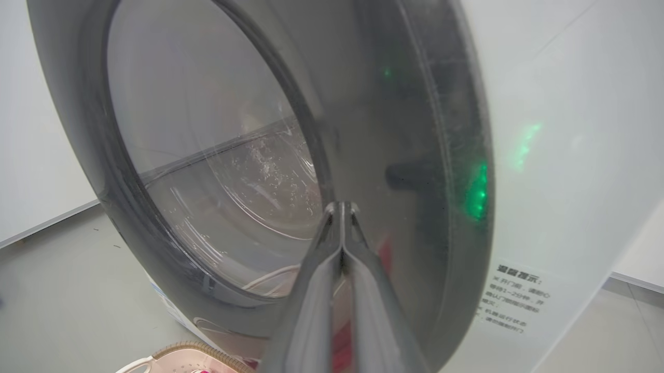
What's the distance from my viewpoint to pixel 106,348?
Estimated at 51.2 centimeters.

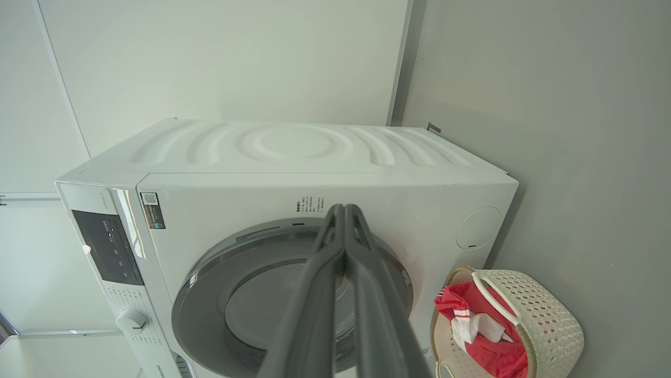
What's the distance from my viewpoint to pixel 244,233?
Estimated at 42.2 centimeters.

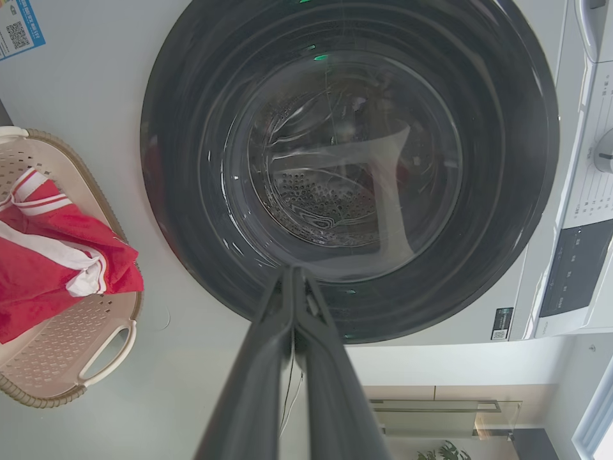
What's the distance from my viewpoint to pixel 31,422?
Estimated at 40.3 centimeters.

